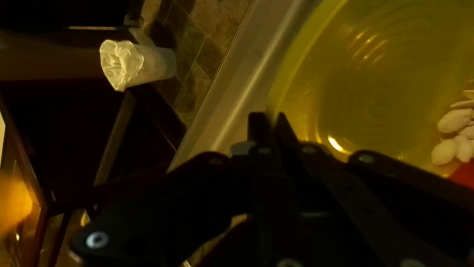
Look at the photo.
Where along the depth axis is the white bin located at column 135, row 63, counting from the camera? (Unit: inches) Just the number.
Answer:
65.1
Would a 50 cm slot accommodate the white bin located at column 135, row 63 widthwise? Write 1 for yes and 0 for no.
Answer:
1
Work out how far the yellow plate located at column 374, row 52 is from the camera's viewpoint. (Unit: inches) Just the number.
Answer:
7.4
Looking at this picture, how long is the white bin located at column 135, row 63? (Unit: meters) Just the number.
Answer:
0.382
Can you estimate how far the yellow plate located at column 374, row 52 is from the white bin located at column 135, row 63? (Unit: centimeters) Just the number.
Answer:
152.9
